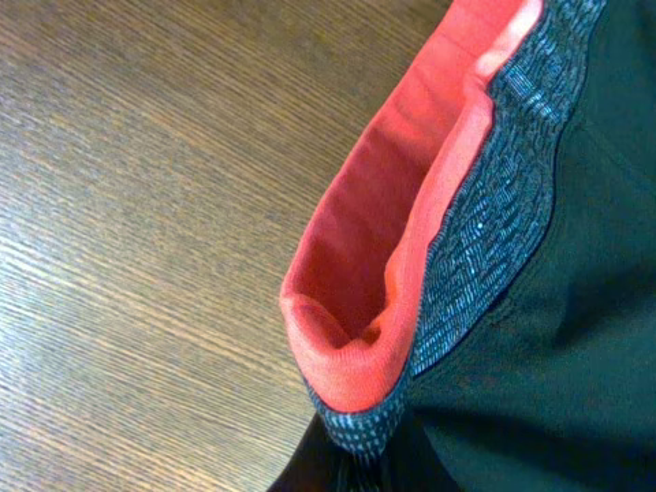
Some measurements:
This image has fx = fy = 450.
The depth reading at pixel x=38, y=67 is 18.4 centimeters.
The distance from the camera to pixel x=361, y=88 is 19.6 centimeters.
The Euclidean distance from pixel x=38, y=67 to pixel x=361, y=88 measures 12.8 centimeters.
